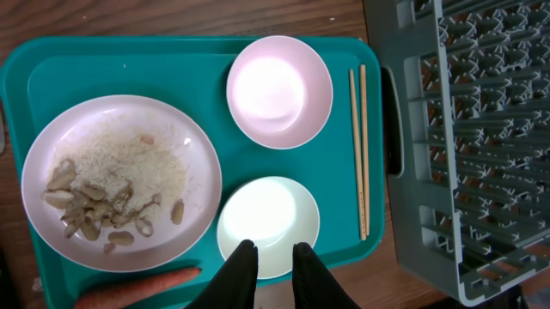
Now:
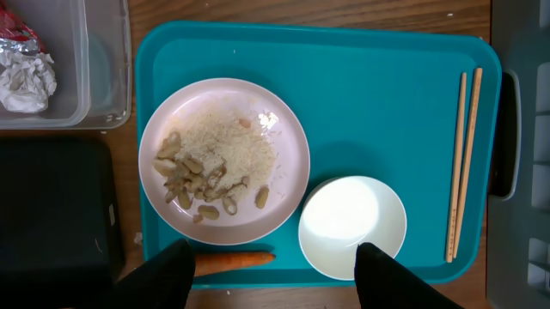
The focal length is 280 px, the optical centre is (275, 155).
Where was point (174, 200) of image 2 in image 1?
[77, 233]
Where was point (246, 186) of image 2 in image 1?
[158, 204]
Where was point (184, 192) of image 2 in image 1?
[88, 222]
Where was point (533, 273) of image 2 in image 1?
[425, 235]
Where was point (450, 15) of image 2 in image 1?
[332, 19]
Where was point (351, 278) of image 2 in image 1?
[280, 275]
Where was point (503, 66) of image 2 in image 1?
[380, 62]
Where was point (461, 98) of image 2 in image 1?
[352, 92]
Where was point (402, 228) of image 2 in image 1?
[316, 219]
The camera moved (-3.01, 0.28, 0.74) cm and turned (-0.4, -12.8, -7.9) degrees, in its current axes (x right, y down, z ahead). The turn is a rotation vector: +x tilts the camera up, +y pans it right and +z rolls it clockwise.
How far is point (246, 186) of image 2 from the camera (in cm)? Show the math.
In image 1: (158, 204)
Lens distortion: small
Corrected for the turn = (158, 204) rotated by (0.4, 12.8, 7.9) degrees = (221, 188)
Parallax in x = 221 - 246 = -25 px
Pixels from centre = 221 - 275 = -54 px
Depth = (focal length * move right - pixels from centre * move ahead) / parallax = (280 * (-3.01) - (-54) * 0.74) / (-25) = (-842.8 - (-39.96)) / (-25) = -802.84 / (-25) = 32.1 cm
